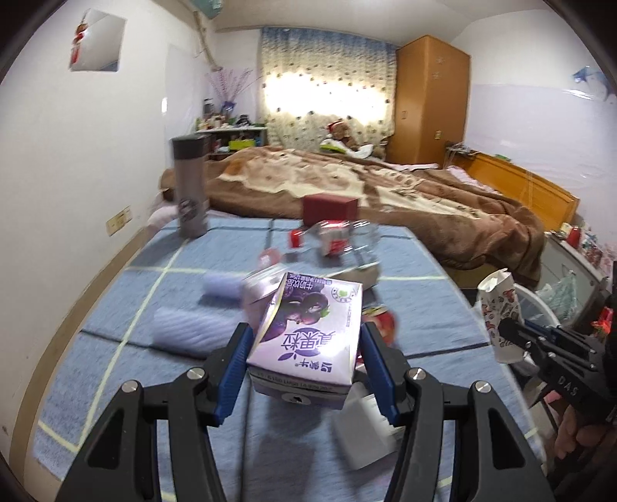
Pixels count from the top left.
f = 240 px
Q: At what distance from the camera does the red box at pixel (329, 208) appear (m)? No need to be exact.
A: 0.45
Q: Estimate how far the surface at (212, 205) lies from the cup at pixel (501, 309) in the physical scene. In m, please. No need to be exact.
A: 0.69
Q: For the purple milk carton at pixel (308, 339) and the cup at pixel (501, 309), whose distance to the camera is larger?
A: cup
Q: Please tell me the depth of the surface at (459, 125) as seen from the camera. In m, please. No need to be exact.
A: 1.64
